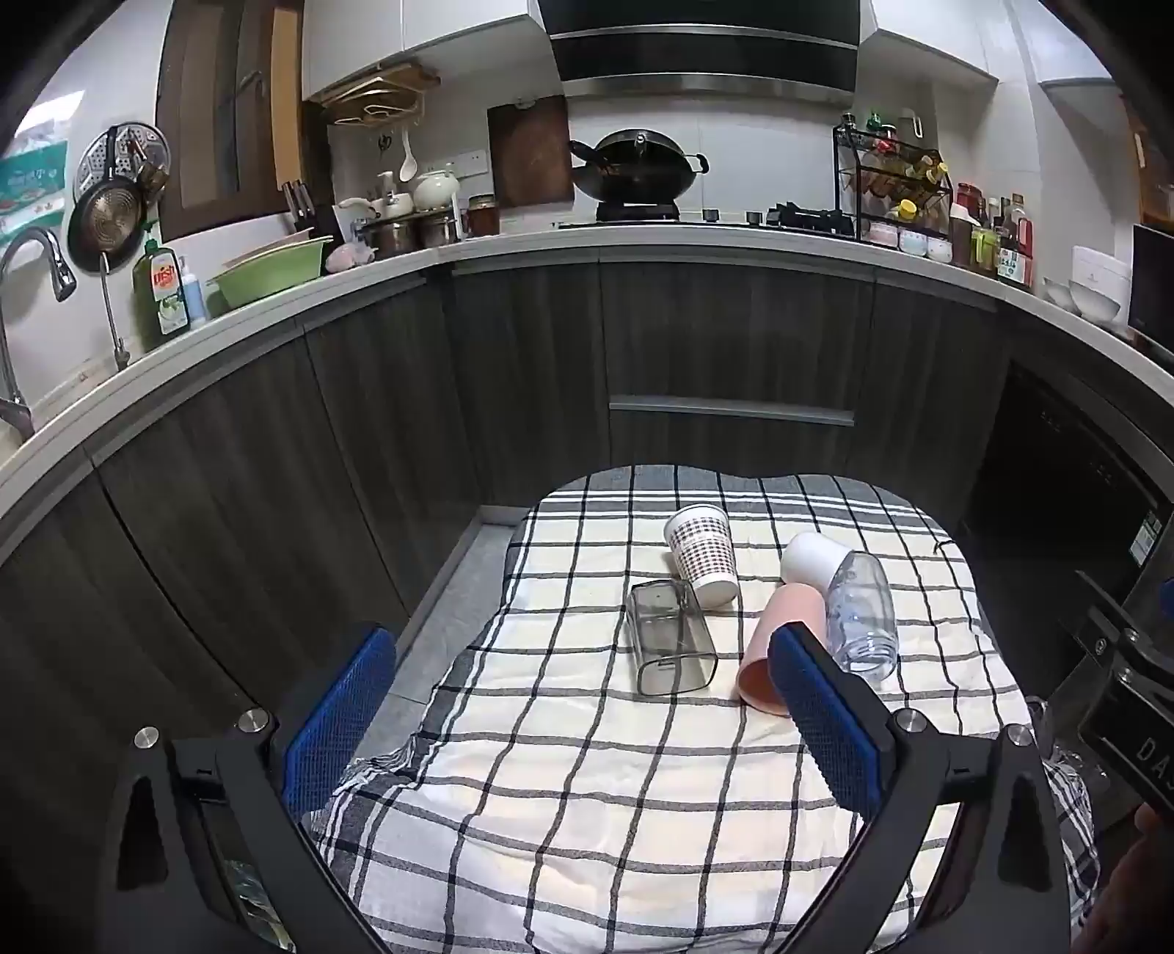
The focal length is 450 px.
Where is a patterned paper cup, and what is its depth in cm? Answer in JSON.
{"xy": [701, 555], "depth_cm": 43.2}
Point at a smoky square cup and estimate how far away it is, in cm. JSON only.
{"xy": [670, 635], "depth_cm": 41.6}
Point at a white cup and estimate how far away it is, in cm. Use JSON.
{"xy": [808, 560], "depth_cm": 41.0}
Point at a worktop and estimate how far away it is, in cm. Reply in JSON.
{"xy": [660, 235], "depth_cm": 77.5}
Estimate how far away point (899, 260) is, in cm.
66.2
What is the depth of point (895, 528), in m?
0.505
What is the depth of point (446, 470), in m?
1.095
